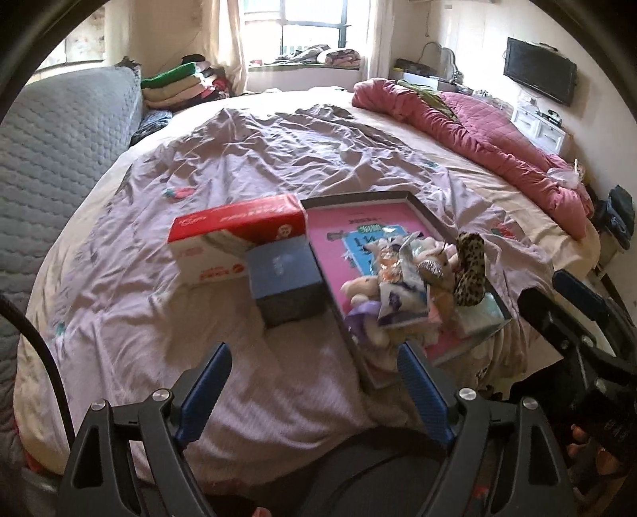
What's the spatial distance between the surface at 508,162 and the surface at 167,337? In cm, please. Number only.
102.8

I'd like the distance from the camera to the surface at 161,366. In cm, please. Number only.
23.0

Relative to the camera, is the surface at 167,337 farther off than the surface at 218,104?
no

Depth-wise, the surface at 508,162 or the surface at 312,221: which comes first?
surface at 312,221

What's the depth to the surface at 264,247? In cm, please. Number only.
28.5

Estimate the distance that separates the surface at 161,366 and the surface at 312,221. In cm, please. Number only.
30.5

